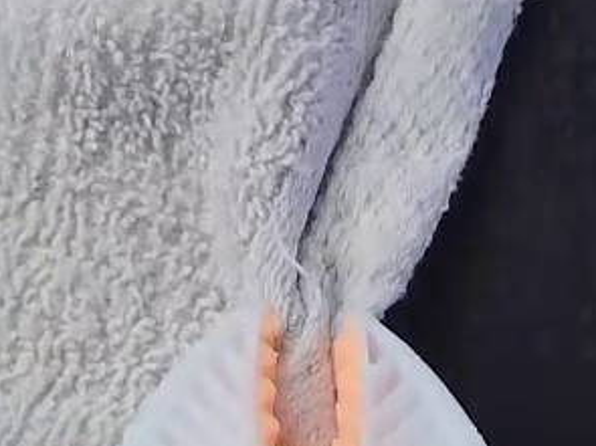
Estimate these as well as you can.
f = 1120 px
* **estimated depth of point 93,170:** 13 centimeters.
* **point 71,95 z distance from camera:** 13 centimeters.
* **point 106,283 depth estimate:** 13 centimeters.
